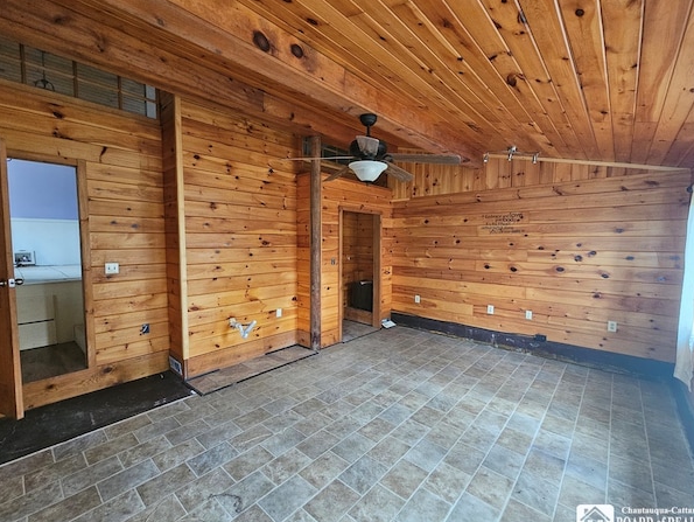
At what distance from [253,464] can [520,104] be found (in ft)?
9.65

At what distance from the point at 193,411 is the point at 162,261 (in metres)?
1.64

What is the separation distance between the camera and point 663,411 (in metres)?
2.70

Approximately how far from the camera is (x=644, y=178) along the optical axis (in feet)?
11.0

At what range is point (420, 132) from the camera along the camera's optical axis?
109 inches

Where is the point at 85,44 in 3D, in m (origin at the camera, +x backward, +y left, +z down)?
(-2.05, 1.67, -1.38)

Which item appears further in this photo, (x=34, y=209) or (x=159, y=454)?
(x=34, y=209)

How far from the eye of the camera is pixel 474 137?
3155 millimetres

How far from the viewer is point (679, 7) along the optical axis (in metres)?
0.97

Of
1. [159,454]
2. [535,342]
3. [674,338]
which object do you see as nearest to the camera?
[159,454]

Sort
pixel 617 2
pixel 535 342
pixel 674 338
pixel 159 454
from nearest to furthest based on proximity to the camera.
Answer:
pixel 617 2, pixel 159 454, pixel 674 338, pixel 535 342

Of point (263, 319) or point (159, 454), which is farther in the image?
point (263, 319)

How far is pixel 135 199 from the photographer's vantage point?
3.24 metres

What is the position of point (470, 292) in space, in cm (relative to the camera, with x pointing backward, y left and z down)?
(-465, -185, 47)

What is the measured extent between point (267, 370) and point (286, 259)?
4.68 feet

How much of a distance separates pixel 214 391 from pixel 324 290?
5.96 ft

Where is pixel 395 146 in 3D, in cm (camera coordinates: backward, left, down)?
(-512, -81, -187)

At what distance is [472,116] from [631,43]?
130cm

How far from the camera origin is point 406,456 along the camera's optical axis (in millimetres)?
2153

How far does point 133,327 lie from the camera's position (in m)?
3.28

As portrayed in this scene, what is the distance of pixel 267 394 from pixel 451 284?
3.14 meters

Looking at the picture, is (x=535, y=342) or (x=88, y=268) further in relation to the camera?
(x=535, y=342)

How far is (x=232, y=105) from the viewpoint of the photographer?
2897 mm
